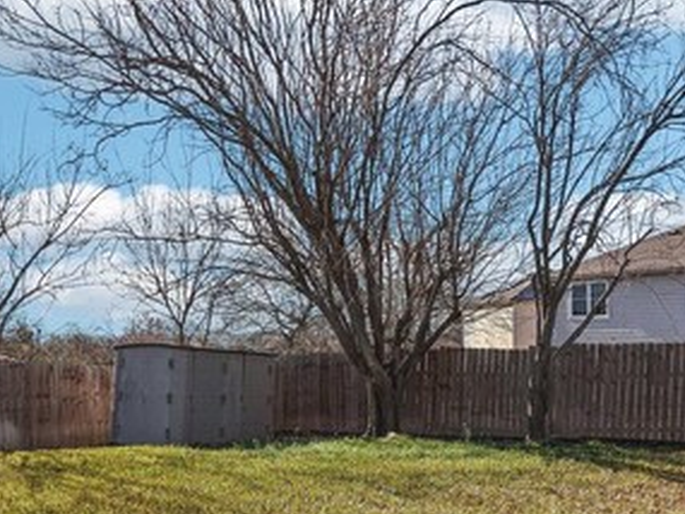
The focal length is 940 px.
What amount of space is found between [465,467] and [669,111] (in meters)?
6.92

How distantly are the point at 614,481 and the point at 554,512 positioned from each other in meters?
2.45

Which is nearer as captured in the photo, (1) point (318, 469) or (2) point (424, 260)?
(1) point (318, 469)

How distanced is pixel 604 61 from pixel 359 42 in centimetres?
345

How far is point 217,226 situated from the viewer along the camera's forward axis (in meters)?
15.4

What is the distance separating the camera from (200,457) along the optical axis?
11.1m

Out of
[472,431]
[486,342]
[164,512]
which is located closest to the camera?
[164,512]

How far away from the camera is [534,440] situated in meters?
14.5

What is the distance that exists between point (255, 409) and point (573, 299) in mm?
13244

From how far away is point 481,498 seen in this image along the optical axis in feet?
26.0

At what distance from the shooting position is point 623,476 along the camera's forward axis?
9.72 metres

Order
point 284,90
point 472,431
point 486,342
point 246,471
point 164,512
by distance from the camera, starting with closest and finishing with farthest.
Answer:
point 164,512
point 246,471
point 284,90
point 472,431
point 486,342

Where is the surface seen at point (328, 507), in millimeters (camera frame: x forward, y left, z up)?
(7252, 111, -1966)

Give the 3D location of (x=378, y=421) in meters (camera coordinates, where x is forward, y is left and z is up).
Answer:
(15.82, -0.62, -2.80)

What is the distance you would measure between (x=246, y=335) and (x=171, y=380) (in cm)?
1301

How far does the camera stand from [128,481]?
8.66 m

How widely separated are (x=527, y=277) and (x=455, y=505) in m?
10.2

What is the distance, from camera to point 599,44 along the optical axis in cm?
1284

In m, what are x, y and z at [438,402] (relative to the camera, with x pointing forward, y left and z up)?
(17.30, -1.79, -2.70)

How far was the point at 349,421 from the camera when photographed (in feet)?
60.2

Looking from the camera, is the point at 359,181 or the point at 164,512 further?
the point at 359,181

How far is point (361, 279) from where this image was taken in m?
16.1
